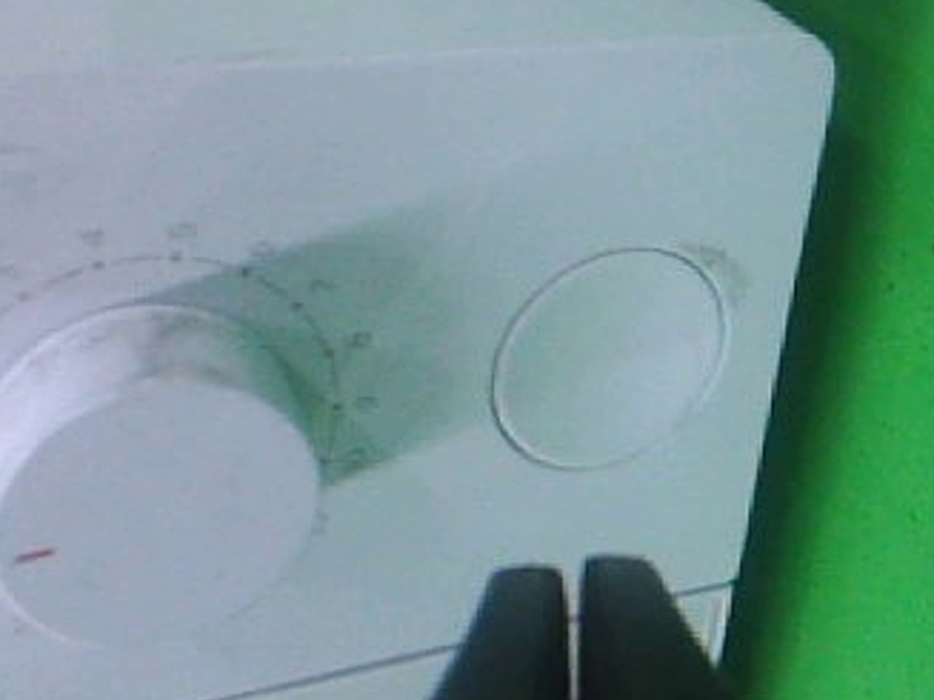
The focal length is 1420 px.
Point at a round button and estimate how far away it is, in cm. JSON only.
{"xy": [612, 358], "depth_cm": 19.0}
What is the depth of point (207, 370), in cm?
15.6
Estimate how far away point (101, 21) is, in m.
0.160
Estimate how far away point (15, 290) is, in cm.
15.6
